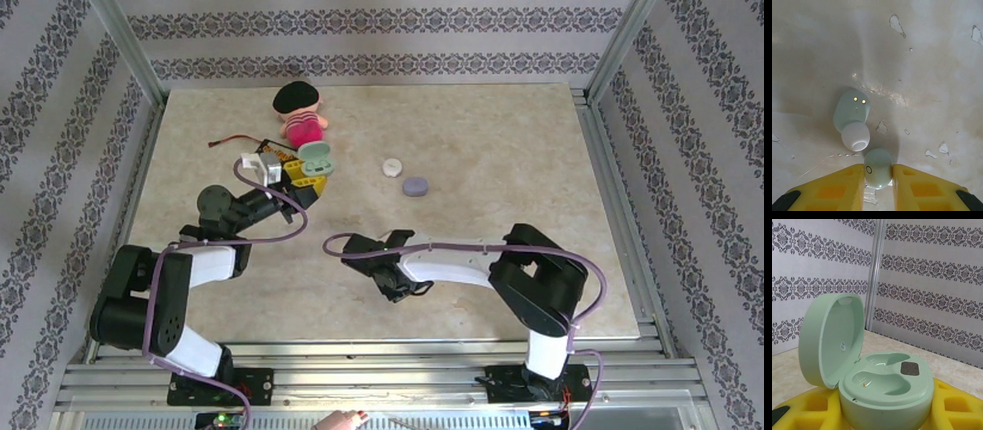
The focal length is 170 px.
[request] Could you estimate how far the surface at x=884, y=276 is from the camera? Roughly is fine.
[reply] 34in
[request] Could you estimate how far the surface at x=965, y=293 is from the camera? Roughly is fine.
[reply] 27in
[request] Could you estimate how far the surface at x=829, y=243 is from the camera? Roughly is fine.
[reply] 24in
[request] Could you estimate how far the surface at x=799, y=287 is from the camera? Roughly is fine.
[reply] 22in
